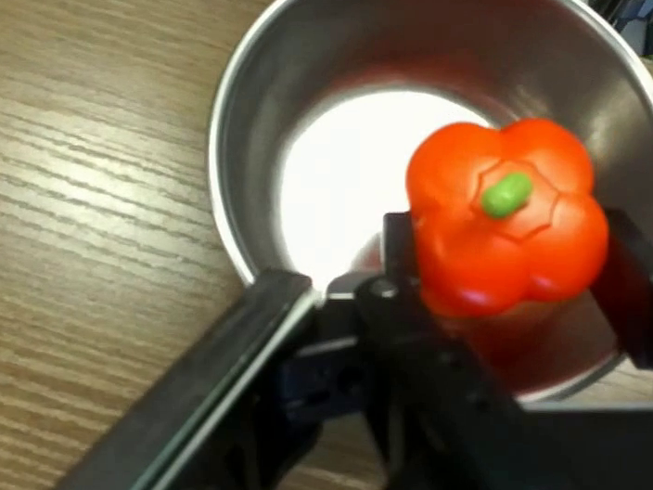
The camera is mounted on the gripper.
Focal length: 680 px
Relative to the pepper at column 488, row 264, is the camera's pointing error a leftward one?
Yes
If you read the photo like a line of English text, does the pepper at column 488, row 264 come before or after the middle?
After
